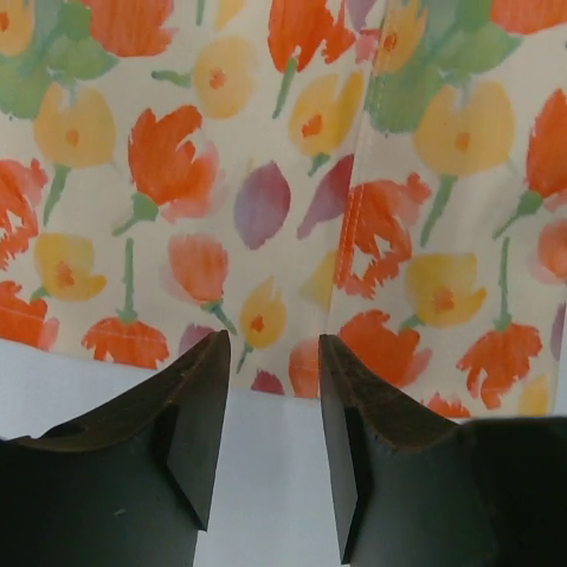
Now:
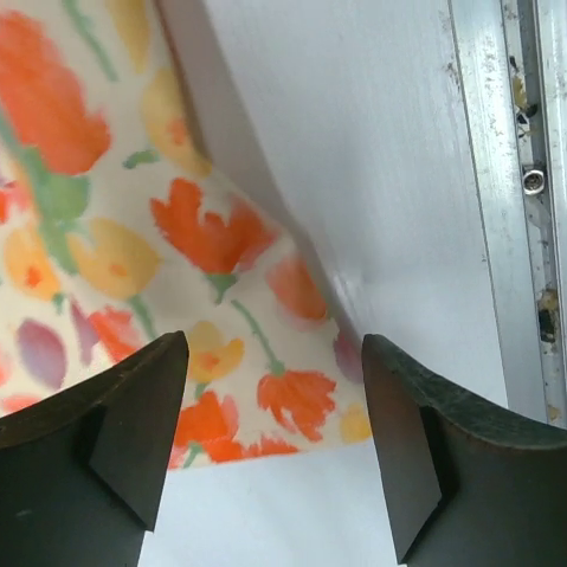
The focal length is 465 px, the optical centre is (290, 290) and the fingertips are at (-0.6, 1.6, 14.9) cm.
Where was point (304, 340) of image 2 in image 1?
[539, 293]
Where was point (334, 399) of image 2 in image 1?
[531, 364]
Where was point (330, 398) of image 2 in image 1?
[529, 362]
